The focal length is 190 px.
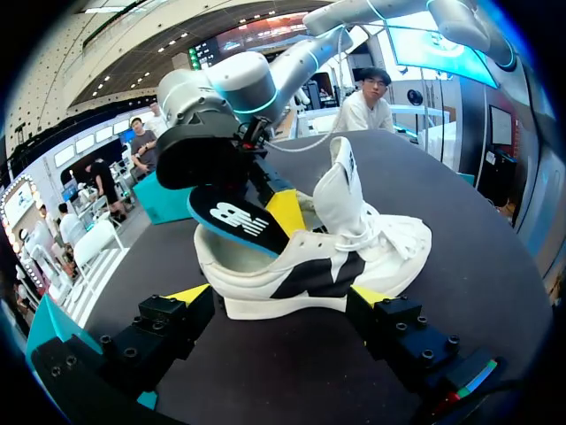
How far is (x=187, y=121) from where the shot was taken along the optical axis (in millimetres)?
195

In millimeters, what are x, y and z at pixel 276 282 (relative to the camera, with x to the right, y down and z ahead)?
(-4, 59, 160)

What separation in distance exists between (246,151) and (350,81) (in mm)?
6879

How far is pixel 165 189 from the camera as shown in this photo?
419 millimetres

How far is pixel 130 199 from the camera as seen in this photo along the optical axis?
3808 mm

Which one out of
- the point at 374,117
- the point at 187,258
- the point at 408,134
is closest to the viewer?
the point at 187,258

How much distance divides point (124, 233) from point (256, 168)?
12.327 feet

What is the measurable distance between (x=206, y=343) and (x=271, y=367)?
0.091 metres

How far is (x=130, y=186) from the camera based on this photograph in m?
3.807

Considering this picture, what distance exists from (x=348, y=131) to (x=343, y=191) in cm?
90.1

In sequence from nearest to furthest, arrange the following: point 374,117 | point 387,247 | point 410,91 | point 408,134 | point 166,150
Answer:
point 166,150
point 387,247
point 374,117
point 410,91
point 408,134

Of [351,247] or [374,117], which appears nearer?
[351,247]

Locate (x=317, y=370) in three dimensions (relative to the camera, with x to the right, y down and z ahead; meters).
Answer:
(0.036, 0.155, 0.139)

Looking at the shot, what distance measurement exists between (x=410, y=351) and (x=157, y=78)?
8.711m

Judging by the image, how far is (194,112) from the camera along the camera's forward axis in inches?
7.57

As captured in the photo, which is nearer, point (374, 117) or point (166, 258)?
point (166, 258)

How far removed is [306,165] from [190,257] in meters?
0.435

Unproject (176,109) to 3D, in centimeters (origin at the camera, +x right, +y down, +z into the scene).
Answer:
(-13.8, -14.2, 18.9)

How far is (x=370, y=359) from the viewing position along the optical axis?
0.437 ft

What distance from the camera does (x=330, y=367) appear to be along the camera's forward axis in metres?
0.139

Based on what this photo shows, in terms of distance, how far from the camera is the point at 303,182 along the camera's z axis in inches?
18.89

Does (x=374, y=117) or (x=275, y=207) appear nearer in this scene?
(x=275, y=207)

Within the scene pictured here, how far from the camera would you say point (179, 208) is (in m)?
0.453
